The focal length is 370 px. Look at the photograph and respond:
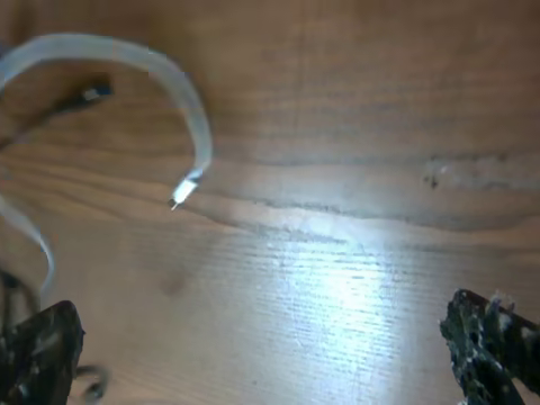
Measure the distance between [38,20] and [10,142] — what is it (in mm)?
106

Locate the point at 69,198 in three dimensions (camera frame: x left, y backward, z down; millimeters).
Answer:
(161, -285, -3)

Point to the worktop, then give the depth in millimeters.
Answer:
[369,146], 189 millimeters

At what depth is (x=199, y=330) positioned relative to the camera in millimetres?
284

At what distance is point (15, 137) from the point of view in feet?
0.925

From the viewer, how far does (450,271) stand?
19.7 centimetres

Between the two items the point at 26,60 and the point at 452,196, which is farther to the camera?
the point at 26,60

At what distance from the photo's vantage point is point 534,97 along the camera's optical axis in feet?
0.517

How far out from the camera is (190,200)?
24.2 centimetres

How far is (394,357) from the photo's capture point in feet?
0.752

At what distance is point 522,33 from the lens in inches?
5.96

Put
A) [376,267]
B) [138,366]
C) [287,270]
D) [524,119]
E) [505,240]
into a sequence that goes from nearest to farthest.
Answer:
[524,119]
[505,240]
[376,267]
[287,270]
[138,366]

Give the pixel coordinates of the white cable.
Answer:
(77, 42)

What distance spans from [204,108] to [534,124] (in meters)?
0.163

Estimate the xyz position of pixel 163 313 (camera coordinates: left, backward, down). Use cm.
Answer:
(8.7, -29.3, 9.0)

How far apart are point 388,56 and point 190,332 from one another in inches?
9.43

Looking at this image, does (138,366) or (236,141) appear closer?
(236,141)

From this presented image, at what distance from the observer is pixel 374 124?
184mm

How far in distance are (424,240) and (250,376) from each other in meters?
0.173
